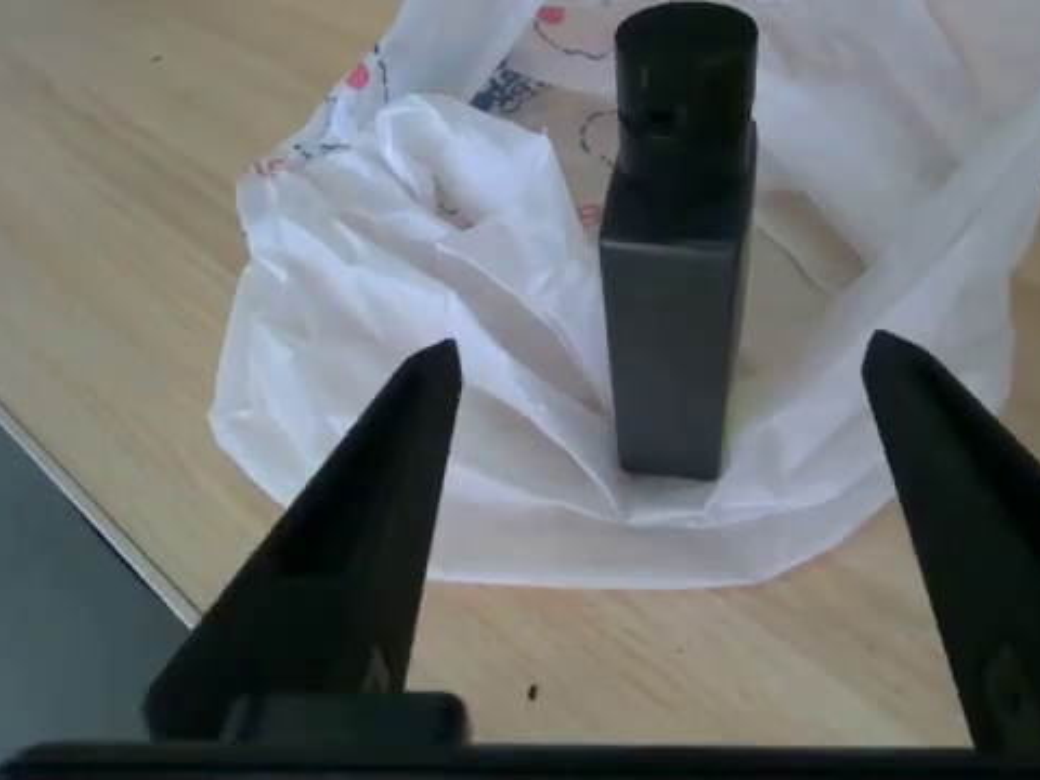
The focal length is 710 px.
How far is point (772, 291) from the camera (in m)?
0.294
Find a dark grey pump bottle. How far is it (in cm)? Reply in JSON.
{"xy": [679, 256], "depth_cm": 15.0}
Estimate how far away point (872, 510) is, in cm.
22.6
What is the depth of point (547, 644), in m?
0.220
